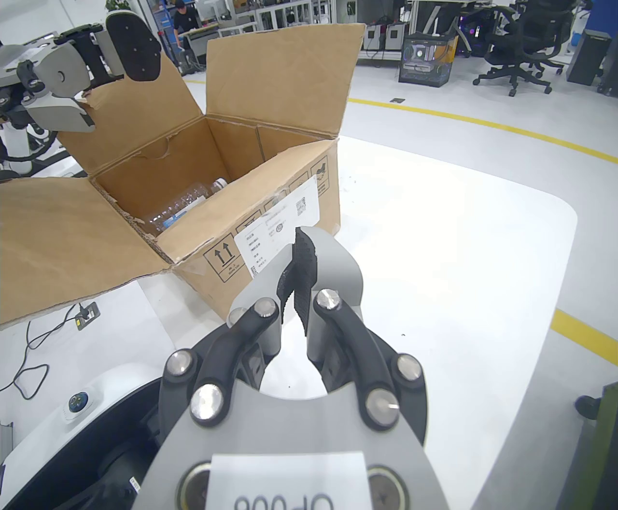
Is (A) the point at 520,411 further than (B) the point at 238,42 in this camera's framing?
No

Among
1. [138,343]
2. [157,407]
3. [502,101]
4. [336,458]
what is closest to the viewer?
[336,458]

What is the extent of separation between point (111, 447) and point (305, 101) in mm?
882

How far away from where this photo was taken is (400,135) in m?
1.758

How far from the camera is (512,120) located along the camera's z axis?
167.6cm

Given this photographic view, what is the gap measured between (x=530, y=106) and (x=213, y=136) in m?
2.804

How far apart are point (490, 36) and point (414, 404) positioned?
3.622 m

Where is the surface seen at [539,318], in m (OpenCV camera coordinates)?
(0.302, 0.083, 0.258)

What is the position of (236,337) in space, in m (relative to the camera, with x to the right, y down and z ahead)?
(-0.019, 0.028, 0.074)

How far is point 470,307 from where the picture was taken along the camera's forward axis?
0.932ft

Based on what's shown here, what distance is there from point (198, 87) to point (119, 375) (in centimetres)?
439.2

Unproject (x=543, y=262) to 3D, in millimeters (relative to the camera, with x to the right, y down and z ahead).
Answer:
(356, 16, 299)

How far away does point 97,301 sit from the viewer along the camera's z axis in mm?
1187

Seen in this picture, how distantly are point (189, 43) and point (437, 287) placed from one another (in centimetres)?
595.8

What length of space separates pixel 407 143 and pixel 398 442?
2008 mm

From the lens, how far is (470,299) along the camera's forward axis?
0.950 feet

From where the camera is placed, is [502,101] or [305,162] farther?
[502,101]

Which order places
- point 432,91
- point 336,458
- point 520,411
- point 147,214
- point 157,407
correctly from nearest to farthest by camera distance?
point 336,458 → point 520,411 → point 147,214 → point 157,407 → point 432,91

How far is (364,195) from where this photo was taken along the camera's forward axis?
1.470 feet

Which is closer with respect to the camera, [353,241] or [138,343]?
[353,241]

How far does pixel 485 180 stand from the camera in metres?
0.416

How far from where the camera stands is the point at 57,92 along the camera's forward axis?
18.1 centimetres

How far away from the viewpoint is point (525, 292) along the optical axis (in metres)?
0.280
